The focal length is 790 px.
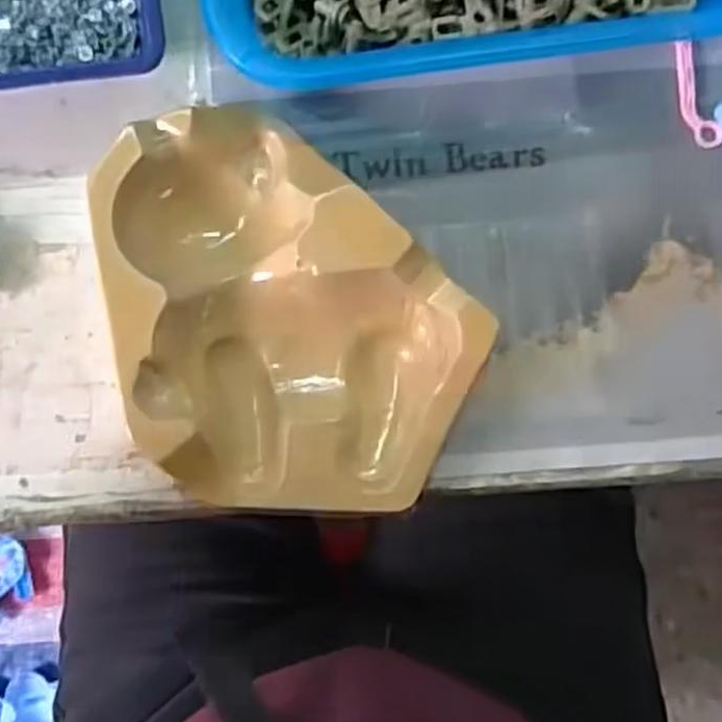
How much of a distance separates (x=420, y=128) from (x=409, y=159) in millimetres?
18

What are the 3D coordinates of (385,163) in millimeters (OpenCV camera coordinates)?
(11, -99, 395)

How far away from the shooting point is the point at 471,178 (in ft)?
1.298

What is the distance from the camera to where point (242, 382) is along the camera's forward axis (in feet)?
1.188

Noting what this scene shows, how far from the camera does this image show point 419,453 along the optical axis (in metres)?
0.355

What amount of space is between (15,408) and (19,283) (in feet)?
0.203

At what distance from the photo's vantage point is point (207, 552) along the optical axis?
49.8 centimetres

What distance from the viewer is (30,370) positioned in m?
0.373

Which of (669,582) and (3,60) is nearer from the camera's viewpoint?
(3,60)

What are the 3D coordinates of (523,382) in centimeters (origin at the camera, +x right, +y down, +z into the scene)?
(7.6, 0.9, 39.3)

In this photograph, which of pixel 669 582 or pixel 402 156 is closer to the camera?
pixel 402 156

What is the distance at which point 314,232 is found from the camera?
13.17 inches

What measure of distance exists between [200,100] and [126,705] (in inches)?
13.91

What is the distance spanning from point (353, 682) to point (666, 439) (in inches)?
7.74

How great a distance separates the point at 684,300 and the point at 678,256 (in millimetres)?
22

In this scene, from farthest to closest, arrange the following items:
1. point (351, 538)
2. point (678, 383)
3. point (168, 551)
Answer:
point (351, 538) → point (168, 551) → point (678, 383)

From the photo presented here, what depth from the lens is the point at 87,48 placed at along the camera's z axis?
365 mm

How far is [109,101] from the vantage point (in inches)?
15.03

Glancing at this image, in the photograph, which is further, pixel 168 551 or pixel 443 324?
pixel 168 551

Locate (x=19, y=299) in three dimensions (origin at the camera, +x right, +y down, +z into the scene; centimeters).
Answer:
(-17.0, -3.1, 37.4)

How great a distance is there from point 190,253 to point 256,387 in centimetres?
6.8

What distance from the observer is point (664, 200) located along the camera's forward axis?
403 mm

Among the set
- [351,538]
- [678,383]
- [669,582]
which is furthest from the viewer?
[669,582]
